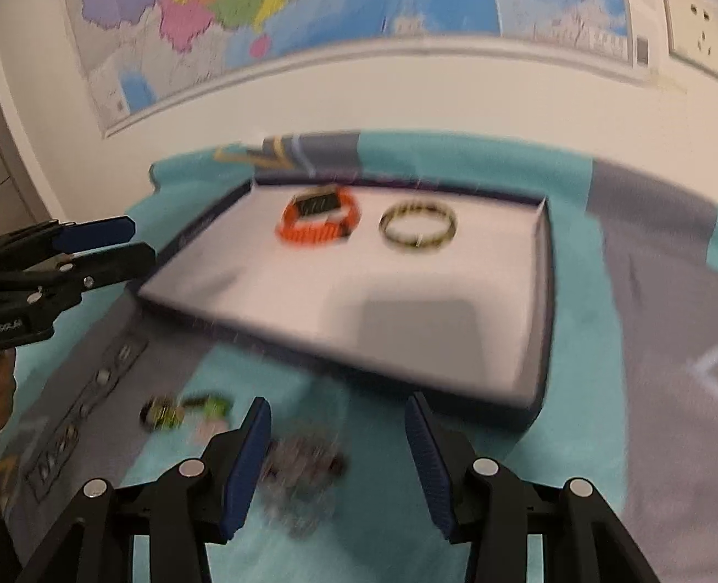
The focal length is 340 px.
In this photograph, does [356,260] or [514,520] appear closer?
[514,520]

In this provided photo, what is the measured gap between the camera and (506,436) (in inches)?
5.27

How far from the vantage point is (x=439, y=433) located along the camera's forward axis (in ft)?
0.292

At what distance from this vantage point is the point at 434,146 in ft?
1.065

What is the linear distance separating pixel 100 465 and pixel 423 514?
195mm

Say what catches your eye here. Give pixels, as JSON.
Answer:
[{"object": "shallow dark-rimmed tray", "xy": [546, 293]}, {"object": "teal-and-grey patterned cloth", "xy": [637, 282]}]

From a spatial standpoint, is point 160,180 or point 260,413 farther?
point 160,180

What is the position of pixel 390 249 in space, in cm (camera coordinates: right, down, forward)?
(2.4, -3.2, 25.2)

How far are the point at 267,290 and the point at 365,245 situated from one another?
0.268ft

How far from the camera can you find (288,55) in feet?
1.064

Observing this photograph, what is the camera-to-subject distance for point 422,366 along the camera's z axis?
0.173 metres

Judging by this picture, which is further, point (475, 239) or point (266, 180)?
point (266, 180)

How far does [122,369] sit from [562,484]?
0.288 m

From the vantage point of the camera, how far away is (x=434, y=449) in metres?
0.082

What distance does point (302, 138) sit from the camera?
38.7 centimetres

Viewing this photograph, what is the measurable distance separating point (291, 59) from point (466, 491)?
1.408 ft

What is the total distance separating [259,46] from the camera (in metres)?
0.325

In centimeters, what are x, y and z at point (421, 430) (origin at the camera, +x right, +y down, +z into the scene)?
(1.9, 4.2, 9.4)
